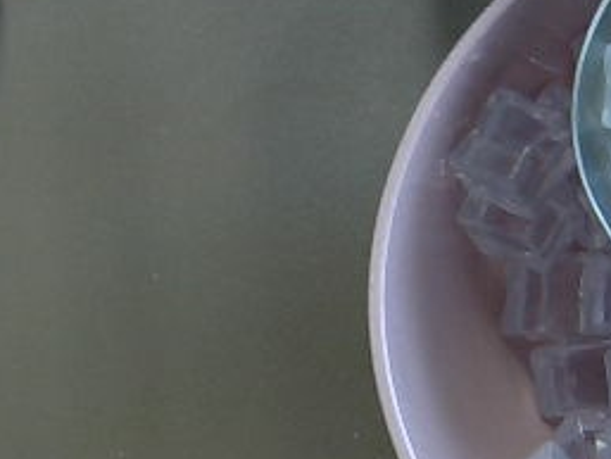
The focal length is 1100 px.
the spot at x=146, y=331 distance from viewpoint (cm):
35.5
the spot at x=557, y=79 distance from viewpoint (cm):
29.2
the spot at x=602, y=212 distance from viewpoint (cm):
25.5
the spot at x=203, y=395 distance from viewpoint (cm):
34.7
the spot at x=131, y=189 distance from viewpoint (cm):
36.9
